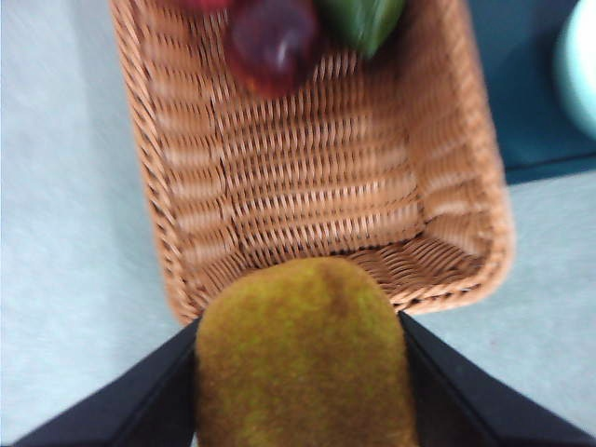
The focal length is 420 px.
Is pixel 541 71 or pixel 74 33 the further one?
pixel 74 33

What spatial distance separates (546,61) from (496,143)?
65 millimetres

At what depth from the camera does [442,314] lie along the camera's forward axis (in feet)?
0.954

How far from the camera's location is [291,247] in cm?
29.0

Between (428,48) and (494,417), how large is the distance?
22.8 cm

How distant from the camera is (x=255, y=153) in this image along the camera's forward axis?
294mm

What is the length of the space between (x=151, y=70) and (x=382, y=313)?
0.716ft

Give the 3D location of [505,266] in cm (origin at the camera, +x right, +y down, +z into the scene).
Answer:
(10.7, 2.3, 22.7)

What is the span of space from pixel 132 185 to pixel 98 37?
0.369 feet

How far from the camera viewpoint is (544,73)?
0.288 metres

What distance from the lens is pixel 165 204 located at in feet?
0.798

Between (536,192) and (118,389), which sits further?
(536,192)

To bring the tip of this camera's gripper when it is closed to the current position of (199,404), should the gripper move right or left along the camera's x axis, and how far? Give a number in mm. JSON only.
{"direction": "left", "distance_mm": 24}

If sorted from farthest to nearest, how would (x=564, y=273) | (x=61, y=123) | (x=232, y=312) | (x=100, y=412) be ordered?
(x=61, y=123), (x=564, y=273), (x=232, y=312), (x=100, y=412)

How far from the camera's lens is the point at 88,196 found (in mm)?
311

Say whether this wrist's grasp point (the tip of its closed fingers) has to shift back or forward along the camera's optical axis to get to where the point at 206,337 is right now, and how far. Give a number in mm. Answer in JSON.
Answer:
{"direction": "back", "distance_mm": 25}

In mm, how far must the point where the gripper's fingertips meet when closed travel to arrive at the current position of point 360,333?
33

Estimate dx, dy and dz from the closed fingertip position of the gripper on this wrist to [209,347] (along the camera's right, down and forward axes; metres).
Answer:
(-0.023, -0.002, -0.027)

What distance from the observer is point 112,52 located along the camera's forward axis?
311mm

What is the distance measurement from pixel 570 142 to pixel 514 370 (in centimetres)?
15.8

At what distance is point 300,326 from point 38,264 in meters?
0.295

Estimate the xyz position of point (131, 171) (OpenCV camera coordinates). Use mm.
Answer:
(-126, -38, 309)

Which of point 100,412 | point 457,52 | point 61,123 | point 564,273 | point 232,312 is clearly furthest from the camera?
point 61,123

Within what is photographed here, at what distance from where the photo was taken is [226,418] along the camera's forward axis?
0.295 feet

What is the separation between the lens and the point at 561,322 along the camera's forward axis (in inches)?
11.28

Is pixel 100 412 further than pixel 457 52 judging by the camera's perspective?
No

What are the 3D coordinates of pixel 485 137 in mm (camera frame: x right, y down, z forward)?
(97, -47, 229)
